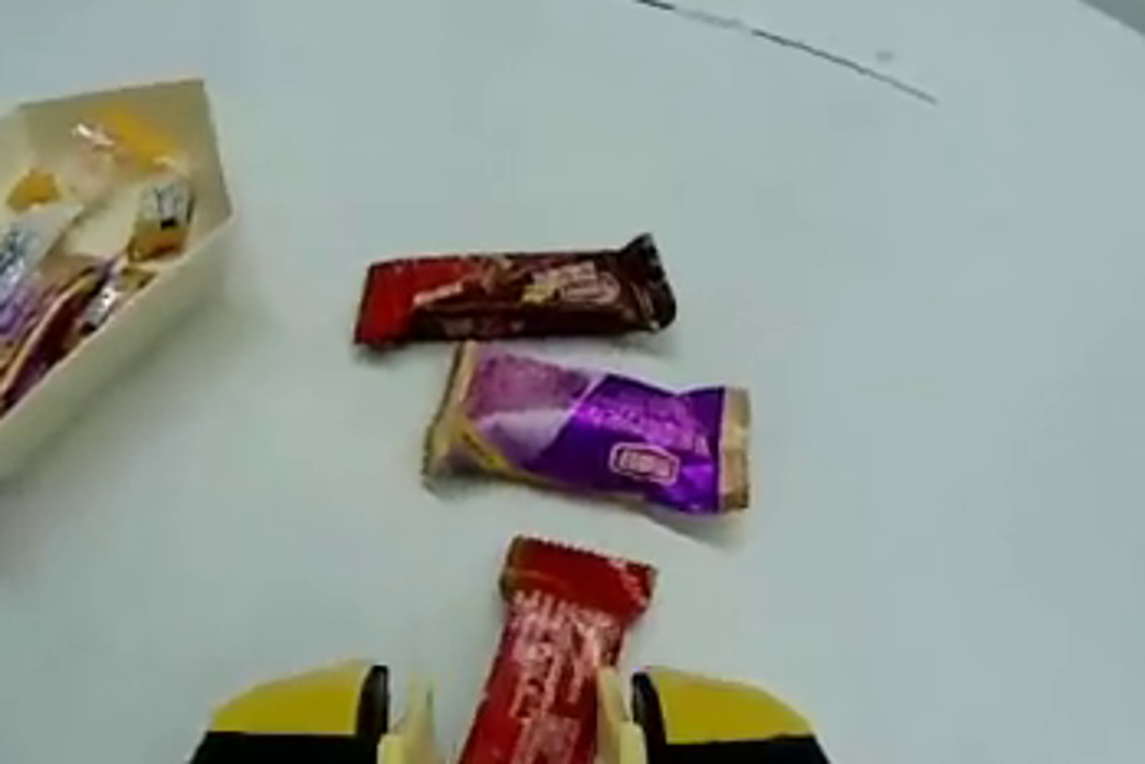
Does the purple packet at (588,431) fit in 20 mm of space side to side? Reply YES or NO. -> NO.
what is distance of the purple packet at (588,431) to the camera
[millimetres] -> 178
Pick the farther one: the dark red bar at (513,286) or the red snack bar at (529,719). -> dark red bar
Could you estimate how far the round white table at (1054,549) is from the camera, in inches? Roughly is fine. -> 6
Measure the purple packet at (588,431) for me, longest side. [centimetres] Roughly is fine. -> 8
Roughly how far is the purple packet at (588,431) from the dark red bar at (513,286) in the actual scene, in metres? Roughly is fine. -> 0.06
